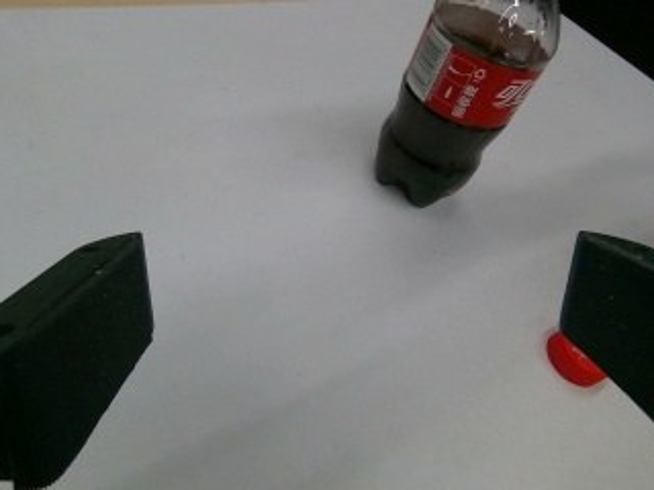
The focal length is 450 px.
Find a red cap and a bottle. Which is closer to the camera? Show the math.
Red cap: at (575, 366), depth ≈ 22.3 cm
Bottle: at (487, 45), depth ≈ 19.8 cm
Depths: 19.8 < 22.3
Answer: bottle
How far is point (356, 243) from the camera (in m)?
0.246
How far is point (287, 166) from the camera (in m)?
0.270
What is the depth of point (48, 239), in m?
0.203
